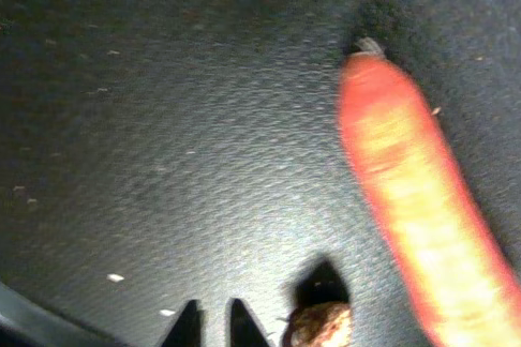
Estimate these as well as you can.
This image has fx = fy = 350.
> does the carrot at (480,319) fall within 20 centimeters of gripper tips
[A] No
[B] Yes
[B]
